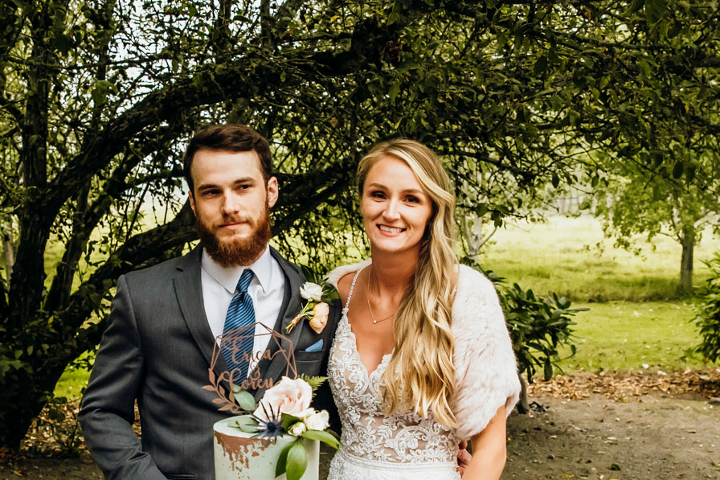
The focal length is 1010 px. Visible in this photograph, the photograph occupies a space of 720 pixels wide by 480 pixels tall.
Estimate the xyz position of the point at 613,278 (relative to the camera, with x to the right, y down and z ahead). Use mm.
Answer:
(5675, 921, 23896)

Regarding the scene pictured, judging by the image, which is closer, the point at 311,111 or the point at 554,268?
the point at 311,111

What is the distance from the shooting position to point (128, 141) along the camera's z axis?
6.44 meters

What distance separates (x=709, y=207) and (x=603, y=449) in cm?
1075

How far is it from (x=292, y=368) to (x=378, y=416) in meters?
0.82

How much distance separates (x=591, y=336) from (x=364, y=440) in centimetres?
1374

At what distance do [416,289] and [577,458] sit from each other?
5546mm

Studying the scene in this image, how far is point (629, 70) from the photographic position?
5.65 meters

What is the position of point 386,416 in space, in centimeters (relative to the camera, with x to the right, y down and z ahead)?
(7, 52, 301)

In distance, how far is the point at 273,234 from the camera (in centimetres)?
710

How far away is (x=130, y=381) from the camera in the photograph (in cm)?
275

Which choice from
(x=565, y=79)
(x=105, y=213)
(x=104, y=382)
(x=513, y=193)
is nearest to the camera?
(x=104, y=382)

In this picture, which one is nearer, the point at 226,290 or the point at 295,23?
the point at 226,290

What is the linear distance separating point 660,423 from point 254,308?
7.24 metres

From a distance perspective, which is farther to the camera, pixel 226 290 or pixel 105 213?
pixel 105 213

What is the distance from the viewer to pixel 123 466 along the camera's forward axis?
256 centimetres

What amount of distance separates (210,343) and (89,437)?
42 centimetres

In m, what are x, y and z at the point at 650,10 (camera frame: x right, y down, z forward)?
(1.04, -0.83, 3.93)

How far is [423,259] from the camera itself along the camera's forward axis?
2963 millimetres

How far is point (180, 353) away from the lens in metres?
2.73

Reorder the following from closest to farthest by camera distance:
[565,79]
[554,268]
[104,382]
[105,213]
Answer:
[104,382]
[565,79]
[105,213]
[554,268]

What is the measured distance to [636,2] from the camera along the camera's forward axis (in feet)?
13.1

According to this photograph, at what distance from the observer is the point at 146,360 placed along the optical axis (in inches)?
109
